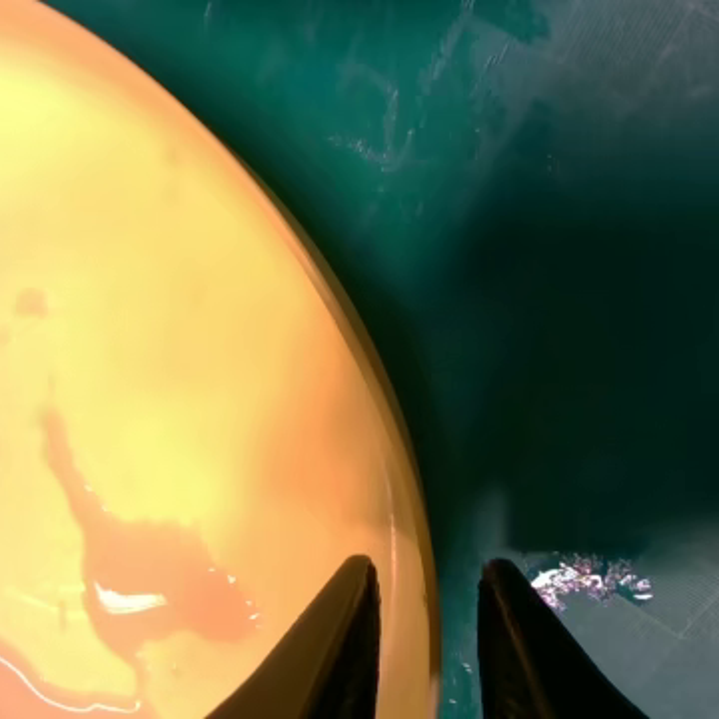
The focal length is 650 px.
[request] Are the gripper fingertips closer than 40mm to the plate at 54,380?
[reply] no
